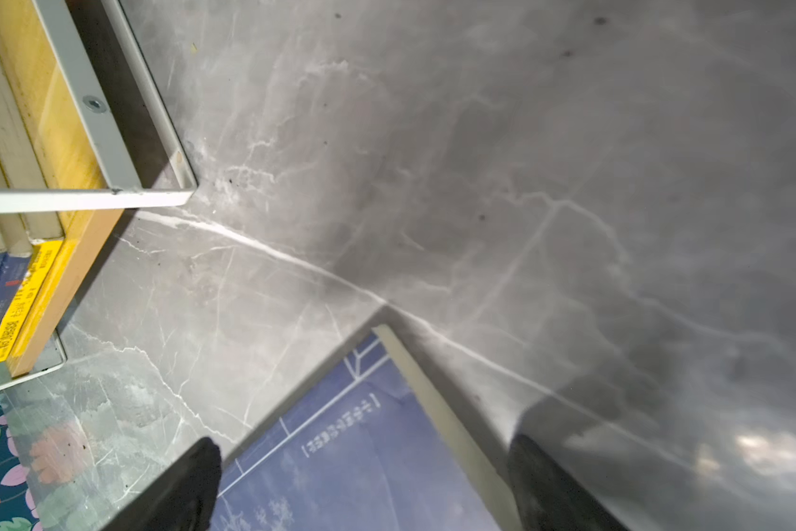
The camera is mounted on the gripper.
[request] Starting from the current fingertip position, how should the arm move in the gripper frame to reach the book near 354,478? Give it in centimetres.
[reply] 0.1 cm to the left / 3.6 cm down / 1.6 cm forward
